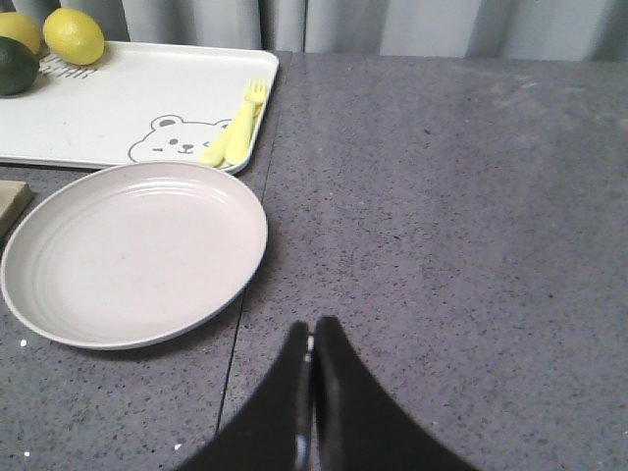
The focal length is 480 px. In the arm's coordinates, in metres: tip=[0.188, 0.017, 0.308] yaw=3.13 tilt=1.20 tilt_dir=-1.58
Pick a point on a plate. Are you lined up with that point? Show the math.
Plate: at (138, 250)
Going straight down, the gripper lands: below the image
Offset right in the image ~ -0.155 m
Offset up in the image ~ 0.223 m
Image right, in the arm's axes = (cos(yaw), sin(yaw)) = (cos(3.13), sin(3.13)) = (-1.000, 0.012)
Image up, in the arm's axes = (-sin(yaw), cos(yaw)) = (-0.012, -1.000)
Move = offset right * image right + offset up * image up = -0.155 * (-1.000, 0.012) + 0.223 * (-0.012, -1.000) = (0.152, -0.225) m
Goal = tip + move = (0.188, 0.017) + (0.152, -0.225) = (0.340, -0.208) m
Length of the move = sqrt(0.152**2 + (-0.225)**2) = 0.272 m
Lined up (within 0.02 m)? 0.272 >= 0.02, so no
